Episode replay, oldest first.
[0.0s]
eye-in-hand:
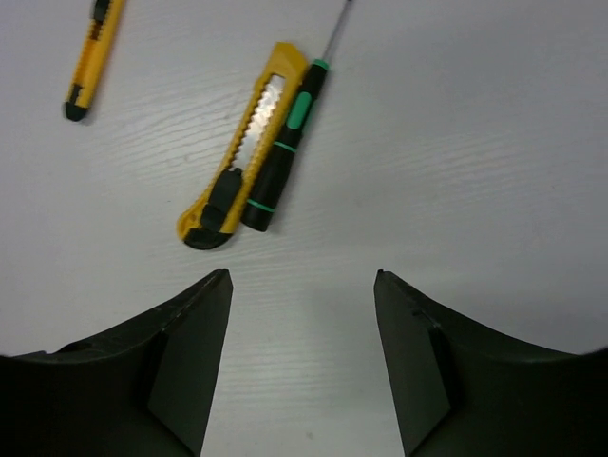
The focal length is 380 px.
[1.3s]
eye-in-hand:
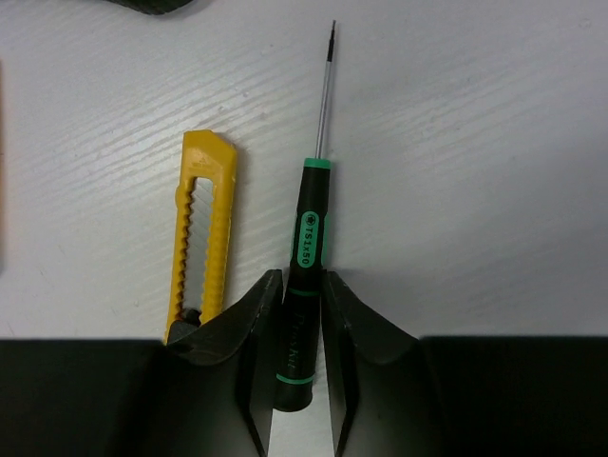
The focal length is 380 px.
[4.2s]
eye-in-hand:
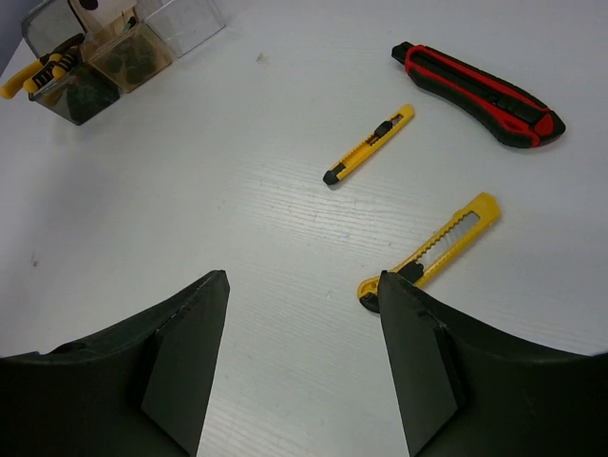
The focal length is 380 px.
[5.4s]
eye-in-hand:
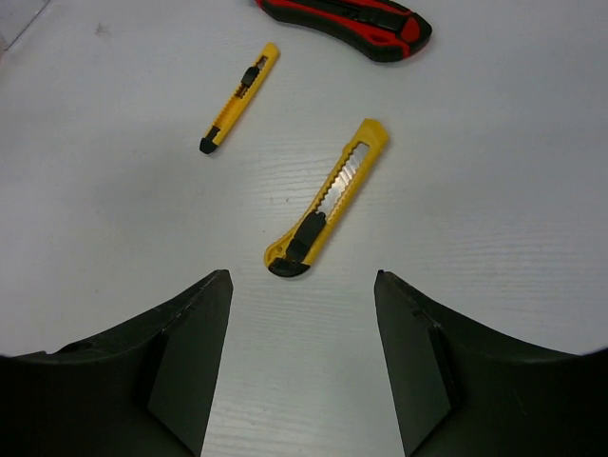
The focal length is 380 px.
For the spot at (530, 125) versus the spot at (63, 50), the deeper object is the spot at (63, 50).
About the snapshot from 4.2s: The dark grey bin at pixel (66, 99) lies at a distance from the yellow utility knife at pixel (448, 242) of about 46 cm.
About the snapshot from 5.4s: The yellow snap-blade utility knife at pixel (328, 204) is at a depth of 26 cm.
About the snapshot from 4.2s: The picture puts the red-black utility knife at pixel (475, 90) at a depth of 30 cm.
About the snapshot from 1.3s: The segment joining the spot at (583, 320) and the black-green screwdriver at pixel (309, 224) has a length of 11 cm.
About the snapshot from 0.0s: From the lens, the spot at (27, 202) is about 25 cm away.
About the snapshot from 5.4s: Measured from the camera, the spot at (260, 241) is 27 cm away.
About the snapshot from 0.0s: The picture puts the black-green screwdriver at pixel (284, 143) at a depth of 20 cm.
